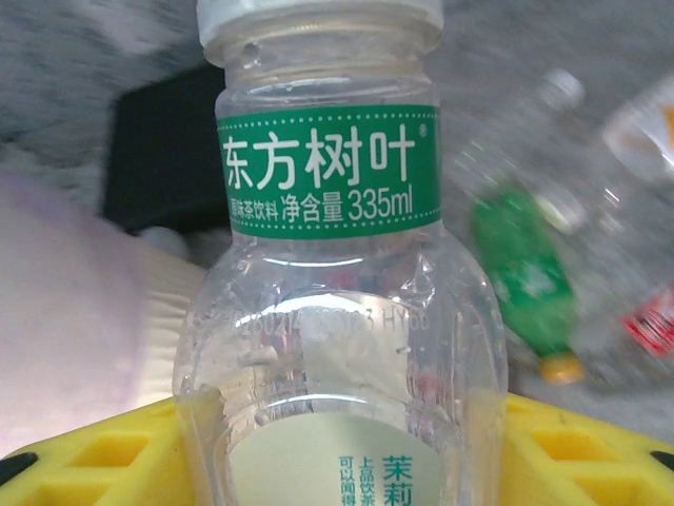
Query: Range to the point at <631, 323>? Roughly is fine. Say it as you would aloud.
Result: twelve inches
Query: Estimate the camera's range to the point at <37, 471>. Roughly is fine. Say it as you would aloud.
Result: two inches
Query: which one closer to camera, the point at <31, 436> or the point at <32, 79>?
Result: the point at <31, 436>
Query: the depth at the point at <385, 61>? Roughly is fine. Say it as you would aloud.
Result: three inches
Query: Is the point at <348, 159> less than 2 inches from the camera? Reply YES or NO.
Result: NO
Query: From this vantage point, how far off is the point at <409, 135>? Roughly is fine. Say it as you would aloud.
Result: three inches
